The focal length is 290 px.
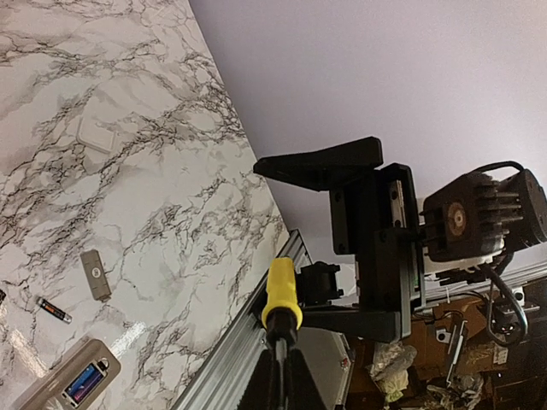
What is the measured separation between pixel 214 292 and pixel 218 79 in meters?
0.481

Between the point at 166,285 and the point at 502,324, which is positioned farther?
the point at 502,324

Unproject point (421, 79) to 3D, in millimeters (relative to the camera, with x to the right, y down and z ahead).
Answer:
(312, -288, 533)

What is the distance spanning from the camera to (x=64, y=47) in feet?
0.925

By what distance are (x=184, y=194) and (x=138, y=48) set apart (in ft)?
0.914

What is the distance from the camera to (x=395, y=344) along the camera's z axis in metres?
1.806

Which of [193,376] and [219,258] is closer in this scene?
[193,376]

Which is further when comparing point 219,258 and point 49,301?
point 219,258

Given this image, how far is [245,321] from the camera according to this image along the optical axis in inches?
19.65

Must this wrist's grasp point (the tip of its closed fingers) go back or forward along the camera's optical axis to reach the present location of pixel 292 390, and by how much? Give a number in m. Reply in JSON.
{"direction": "back", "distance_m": 0.027}

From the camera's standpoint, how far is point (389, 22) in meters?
0.507

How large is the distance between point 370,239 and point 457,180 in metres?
0.089

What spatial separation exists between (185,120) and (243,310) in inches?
14.24

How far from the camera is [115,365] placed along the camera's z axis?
0.251 m

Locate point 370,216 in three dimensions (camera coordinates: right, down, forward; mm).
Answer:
(66, 4, 202)

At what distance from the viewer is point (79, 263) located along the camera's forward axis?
268 millimetres

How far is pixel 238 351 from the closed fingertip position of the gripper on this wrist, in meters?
0.416

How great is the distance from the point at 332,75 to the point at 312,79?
0.046 meters

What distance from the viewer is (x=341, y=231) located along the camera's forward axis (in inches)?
8.41

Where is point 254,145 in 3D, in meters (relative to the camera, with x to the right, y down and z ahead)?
(-0.062, -0.166, 0.719)

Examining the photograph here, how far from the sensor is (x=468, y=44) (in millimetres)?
463

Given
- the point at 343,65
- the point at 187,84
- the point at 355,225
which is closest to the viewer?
the point at 355,225

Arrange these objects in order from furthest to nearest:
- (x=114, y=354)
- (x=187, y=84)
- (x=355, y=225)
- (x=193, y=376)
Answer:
(x=187, y=84), (x=193, y=376), (x=114, y=354), (x=355, y=225)

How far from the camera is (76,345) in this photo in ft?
0.768

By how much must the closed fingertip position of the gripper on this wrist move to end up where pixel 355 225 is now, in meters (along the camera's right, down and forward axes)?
(0.056, -0.043, 0.117)

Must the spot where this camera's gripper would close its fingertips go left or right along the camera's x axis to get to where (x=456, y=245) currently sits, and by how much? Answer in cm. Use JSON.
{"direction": "right", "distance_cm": 8.2}

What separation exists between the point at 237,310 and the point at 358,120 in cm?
47.5
